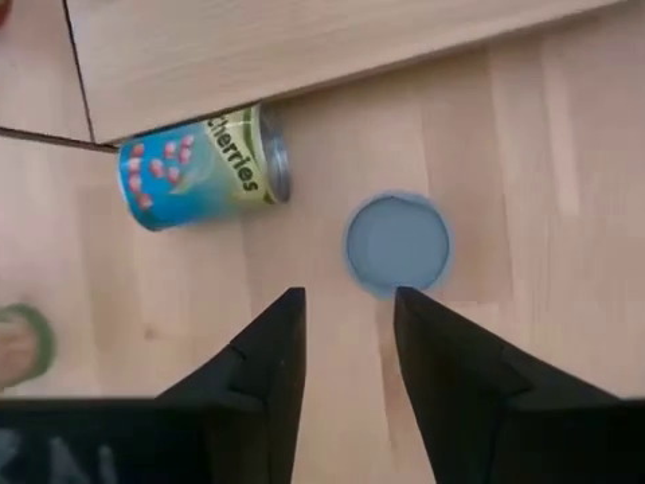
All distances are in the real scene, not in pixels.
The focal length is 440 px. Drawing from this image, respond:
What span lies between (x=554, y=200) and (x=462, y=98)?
9.1 cm

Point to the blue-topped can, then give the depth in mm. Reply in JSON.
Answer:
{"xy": [397, 245], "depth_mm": 261}

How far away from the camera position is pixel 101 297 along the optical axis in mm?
357

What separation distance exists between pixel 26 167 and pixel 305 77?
0.26m

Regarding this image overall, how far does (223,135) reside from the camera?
26.5 centimetres

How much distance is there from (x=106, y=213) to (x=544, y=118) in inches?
13.10

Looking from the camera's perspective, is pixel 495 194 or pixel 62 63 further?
pixel 62 63

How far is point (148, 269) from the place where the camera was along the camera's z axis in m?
0.35

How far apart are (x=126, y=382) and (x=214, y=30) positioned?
0.918ft

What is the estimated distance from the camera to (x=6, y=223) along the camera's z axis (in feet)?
1.21

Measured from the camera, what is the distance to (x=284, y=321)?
8.7 centimetres

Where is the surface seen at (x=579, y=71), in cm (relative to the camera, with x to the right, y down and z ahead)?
(16.6, -11.0, 28.9)

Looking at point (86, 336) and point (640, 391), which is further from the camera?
point (86, 336)

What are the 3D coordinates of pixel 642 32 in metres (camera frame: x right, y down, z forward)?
(0.201, -0.131, 0.282)

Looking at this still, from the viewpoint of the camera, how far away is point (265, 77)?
27.9 centimetres

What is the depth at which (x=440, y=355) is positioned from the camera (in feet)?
0.26

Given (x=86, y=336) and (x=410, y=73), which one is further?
(x=86, y=336)

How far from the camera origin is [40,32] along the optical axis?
1.159ft
